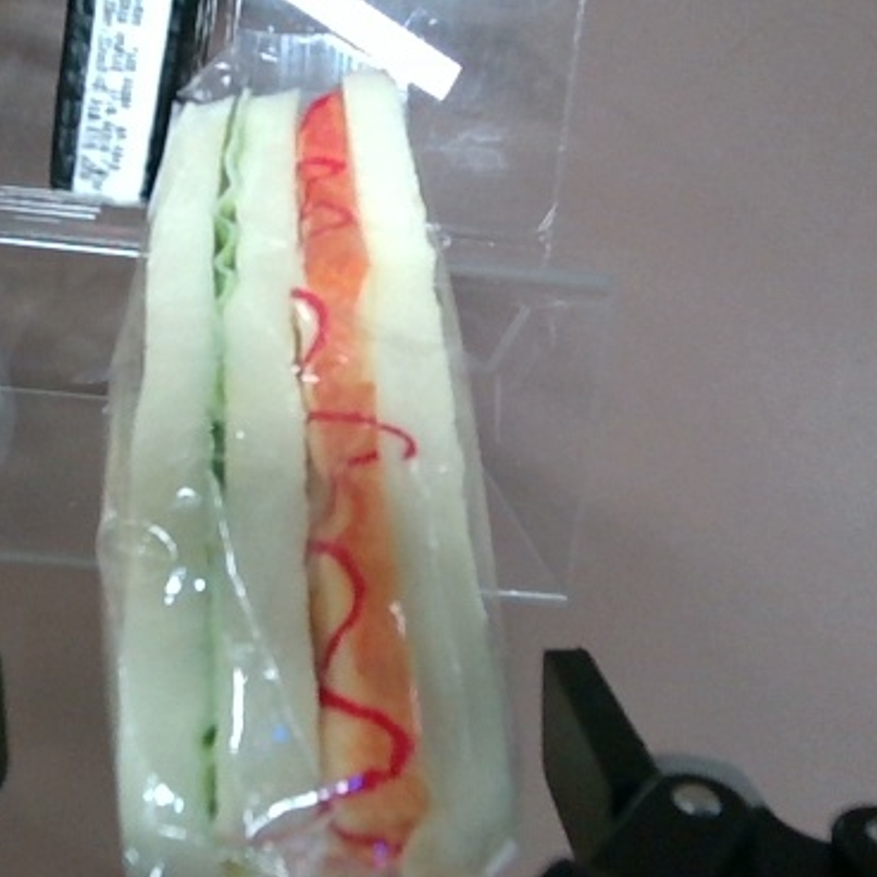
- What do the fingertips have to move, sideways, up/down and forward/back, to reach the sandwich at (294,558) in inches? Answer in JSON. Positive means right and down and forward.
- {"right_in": 0.1, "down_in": -1.0, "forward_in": -0.9}
